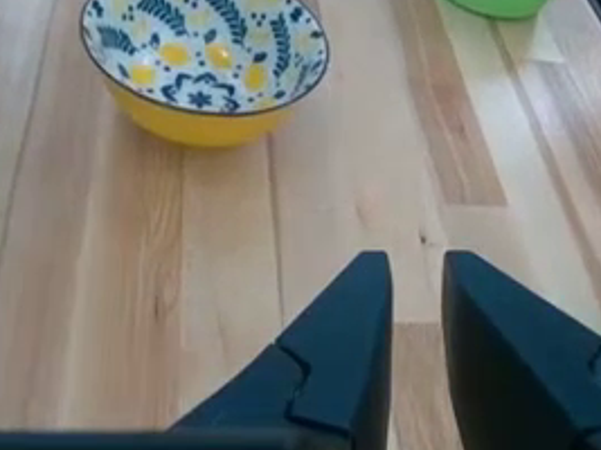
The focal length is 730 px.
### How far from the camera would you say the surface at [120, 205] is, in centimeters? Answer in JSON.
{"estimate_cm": 35.3}

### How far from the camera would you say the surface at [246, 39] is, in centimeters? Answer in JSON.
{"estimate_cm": 40.9}

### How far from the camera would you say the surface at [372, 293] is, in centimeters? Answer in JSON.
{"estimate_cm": 9.0}

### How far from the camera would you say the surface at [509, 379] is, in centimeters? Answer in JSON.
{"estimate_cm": 7.5}

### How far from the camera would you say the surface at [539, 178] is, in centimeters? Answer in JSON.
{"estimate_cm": 41.9}

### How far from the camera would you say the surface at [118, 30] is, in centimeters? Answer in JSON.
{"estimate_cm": 37.7}

